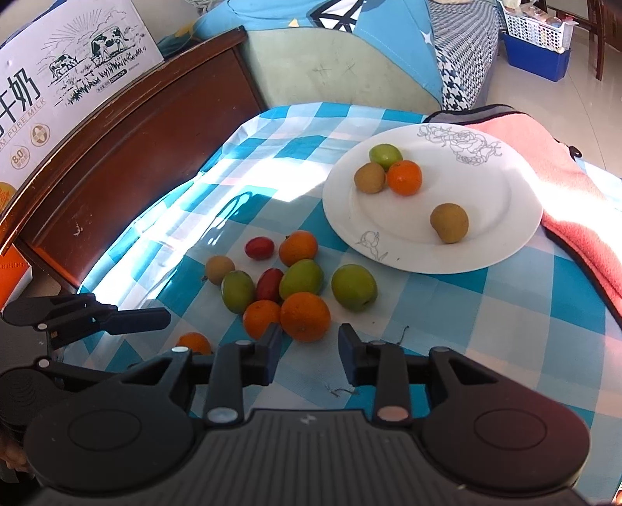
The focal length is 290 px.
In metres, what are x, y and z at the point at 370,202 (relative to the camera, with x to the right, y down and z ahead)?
(0.058, -0.053, 0.253)

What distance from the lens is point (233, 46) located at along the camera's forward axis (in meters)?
0.384

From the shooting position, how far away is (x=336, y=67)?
35.9 cm

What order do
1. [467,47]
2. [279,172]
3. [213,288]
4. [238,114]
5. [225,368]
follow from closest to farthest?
1. [225,368]
2. [213,288]
3. [279,172]
4. [238,114]
5. [467,47]

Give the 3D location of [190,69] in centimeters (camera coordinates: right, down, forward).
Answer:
(-17.0, -28.0, 33.1)

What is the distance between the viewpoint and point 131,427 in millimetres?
45

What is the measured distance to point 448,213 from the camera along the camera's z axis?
187mm

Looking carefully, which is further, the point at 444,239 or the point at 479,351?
the point at 444,239

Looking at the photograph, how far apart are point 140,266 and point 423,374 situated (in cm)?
34.7

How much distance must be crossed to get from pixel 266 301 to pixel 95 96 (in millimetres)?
384

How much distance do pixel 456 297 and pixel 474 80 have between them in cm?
69.8

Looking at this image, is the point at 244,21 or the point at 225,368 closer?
the point at 225,368

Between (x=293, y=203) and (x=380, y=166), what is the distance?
9.6 centimetres

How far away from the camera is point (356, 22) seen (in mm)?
276

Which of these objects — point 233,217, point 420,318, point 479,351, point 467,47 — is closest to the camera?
point 479,351

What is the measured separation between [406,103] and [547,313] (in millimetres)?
327

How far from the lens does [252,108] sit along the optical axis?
1.534ft

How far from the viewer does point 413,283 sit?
0.644 feet

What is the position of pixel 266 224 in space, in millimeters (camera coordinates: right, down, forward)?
(-40, -37, 285)

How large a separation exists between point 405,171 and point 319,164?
4.95 inches

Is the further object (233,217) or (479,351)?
(233,217)

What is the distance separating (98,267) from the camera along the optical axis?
0.325 m

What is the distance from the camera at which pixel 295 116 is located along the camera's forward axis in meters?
0.430
